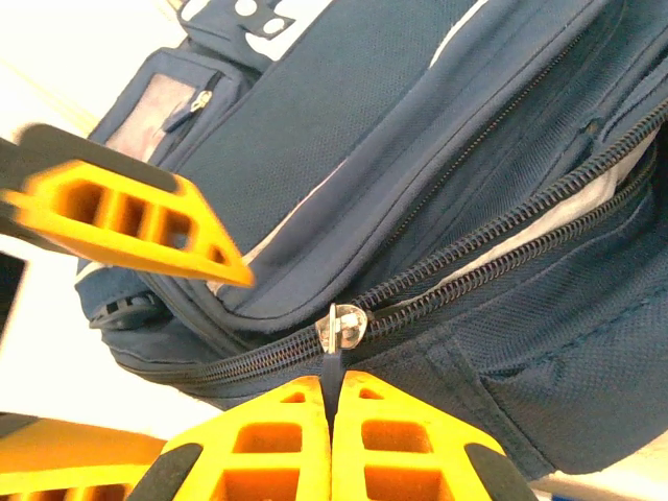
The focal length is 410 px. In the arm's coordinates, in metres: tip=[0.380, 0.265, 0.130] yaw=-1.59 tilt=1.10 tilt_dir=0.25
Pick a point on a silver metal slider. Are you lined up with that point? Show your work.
Silver metal slider: pixel (343, 327)
Spot straight below the gripper: (381, 416)
Error right in the picture ~ 0.002 m
Error up in the picture ~ 0.017 m
Picture right, in the arm's axes = (cos(yaw), sin(yaw)) = (cos(-1.59), sin(-1.59)) = (-0.019, -1.000)
Picture up, in the arm's axes = (-sin(yaw), cos(yaw)) = (1.000, -0.019)
Move = error right * picture right + error up * picture up = 0.002 * (-0.019, -1.000) + 0.017 * (1.000, -0.019) = (0.017, -0.002) m
Target = tip + move = (0.380, 0.265) + (0.017, -0.002) = (0.397, 0.263) m
Length of the move = sqrt(0.017**2 + (-0.002)**2) = 0.017 m
Lined up (within 0.02 m)? 0.017 < 0.02, so yes
